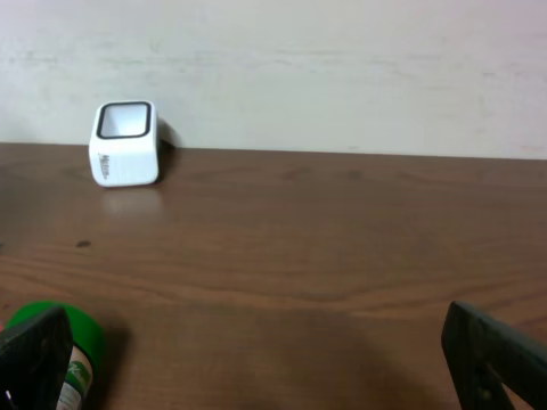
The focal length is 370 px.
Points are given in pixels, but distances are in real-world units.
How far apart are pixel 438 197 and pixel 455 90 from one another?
0.175 metres

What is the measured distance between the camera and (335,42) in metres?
0.524

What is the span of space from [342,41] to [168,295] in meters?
0.414

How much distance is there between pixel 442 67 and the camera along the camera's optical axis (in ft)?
1.759

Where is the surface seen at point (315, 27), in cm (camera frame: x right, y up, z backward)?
(5.7, 24.6, -51.5)

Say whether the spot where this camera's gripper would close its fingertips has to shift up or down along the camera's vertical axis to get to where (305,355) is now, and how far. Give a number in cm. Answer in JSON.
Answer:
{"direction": "down", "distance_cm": 8.0}

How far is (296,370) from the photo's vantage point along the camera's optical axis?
27.2cm

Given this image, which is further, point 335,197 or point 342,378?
point 335,197

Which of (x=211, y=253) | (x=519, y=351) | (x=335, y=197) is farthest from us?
(x=335, y=197)

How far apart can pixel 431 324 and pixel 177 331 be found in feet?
0.687

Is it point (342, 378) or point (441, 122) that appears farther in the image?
point (441, 122)

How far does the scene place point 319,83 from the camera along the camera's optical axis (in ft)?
1.822

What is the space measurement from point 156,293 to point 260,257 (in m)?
0.108

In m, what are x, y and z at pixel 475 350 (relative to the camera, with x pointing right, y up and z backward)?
(0.045, -0.032, -0.084)

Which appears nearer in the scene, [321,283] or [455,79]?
[321,283]

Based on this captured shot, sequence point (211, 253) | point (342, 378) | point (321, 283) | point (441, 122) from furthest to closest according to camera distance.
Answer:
point (441, 122) > point (211, 253) > point (321, 283) > point (342, 378)

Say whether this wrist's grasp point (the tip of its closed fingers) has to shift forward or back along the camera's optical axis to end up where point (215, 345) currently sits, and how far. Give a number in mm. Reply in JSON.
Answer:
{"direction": "forward", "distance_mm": 192}

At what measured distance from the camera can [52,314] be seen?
8.4 cm

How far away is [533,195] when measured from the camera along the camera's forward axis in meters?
0.506

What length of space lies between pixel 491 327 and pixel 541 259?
38.7cm

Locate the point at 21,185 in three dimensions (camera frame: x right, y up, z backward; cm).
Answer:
(-35.5, 2.8, -49.7)

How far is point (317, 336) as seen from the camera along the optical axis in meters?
0.299

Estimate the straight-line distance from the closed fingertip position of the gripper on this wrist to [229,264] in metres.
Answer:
0.278

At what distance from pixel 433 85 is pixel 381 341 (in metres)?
0.406

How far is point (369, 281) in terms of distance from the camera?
0.354 metres

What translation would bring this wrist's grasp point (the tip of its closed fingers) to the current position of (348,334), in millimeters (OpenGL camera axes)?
(65, -70, -206)

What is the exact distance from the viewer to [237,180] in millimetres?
524
